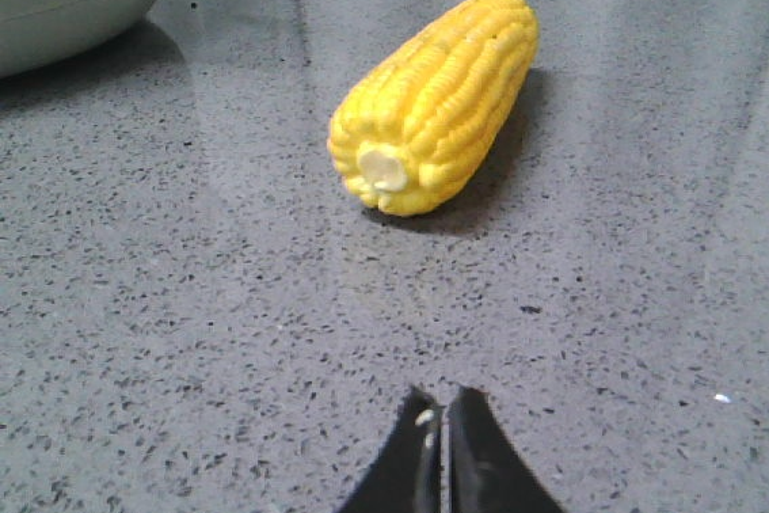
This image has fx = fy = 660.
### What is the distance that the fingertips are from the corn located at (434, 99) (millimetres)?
130

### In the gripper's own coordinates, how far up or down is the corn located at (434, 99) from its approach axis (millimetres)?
43 up

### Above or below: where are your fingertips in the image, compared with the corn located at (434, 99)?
below

